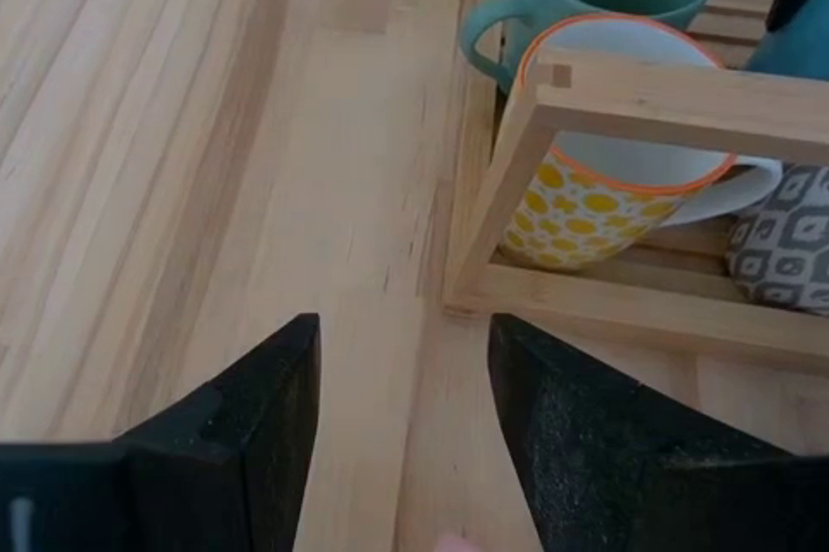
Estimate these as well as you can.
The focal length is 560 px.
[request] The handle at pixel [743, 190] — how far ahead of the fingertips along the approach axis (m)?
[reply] about 0.126 meters
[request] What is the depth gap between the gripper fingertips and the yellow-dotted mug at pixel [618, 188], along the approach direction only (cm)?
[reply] about 9.3 centimeters
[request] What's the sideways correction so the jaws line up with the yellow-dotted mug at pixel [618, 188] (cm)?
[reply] right 7.9 centimeters
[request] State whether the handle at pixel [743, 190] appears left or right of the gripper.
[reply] right
